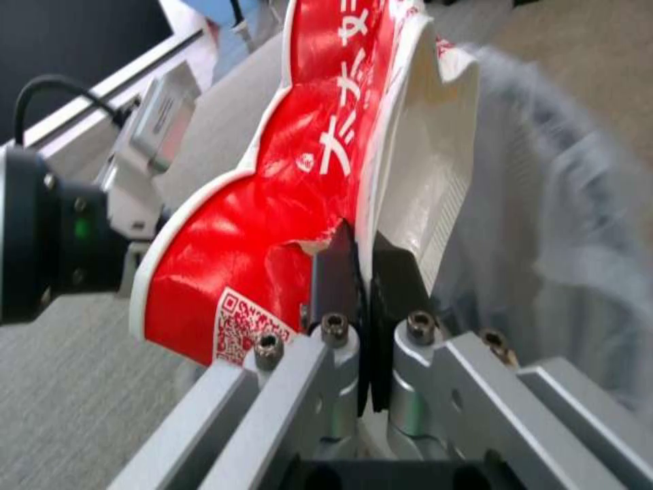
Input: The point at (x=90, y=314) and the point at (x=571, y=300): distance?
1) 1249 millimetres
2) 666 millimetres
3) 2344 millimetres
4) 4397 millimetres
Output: 1) 1249 millimetres
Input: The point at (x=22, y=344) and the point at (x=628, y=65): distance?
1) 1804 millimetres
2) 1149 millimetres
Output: 1) 1804 millimetres
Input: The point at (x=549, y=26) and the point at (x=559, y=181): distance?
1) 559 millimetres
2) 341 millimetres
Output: 1) 559 millimetres
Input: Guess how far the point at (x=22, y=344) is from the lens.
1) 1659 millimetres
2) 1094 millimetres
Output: 2) 1094 millimetres
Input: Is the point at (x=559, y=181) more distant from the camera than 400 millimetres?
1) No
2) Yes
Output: 2) Yes
